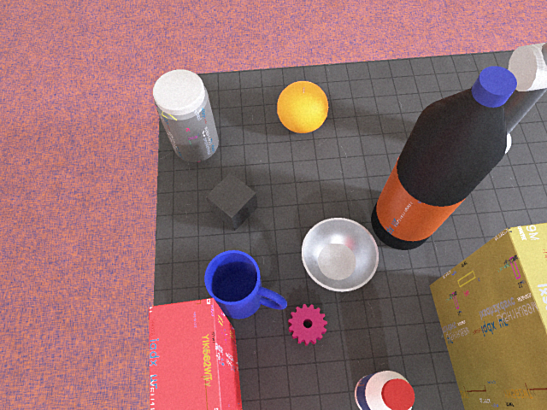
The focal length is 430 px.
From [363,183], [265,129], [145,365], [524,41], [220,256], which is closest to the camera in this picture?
[220,256]

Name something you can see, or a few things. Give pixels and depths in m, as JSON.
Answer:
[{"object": "bowl", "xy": [339, 254], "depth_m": 0.613}, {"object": "mug", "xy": [237, 284], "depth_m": 0.598}, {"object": "bottle", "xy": [444, 160], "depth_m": 0.406}]

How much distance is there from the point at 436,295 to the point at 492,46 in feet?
5.920

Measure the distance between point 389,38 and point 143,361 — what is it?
5.602 ft

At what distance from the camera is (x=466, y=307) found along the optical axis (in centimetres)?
49.4

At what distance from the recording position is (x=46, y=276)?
1.562 meters

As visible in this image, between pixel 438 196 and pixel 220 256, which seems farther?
pixel 220 256

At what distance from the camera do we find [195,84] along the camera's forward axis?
1.875 ft

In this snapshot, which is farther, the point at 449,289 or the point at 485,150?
the point at 449,289

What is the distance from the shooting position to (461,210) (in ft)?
2.108

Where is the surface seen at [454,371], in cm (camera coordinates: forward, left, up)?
(55.0, -23.0, -21.3)

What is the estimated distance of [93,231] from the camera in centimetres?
162.9

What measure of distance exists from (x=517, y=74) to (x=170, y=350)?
0.501 metres

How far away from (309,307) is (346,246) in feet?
0.354

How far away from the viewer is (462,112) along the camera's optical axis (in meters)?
0.379

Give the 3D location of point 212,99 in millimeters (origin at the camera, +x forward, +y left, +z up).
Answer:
(732, 104, 179)

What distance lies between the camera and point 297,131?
67.5cm

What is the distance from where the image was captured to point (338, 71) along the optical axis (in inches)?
29.63
